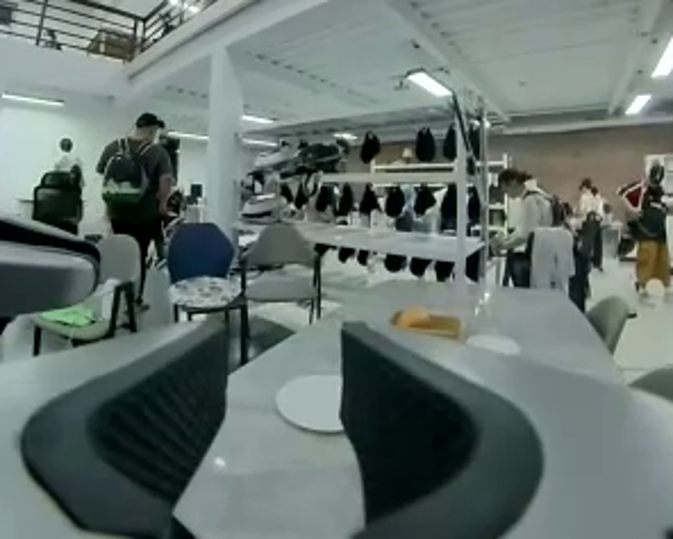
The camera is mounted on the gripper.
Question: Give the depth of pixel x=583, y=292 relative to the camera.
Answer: 1.99m

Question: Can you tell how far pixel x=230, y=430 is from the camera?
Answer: 0.49m

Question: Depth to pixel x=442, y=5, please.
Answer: 2.23m

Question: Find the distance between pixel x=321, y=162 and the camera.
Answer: 2.24m

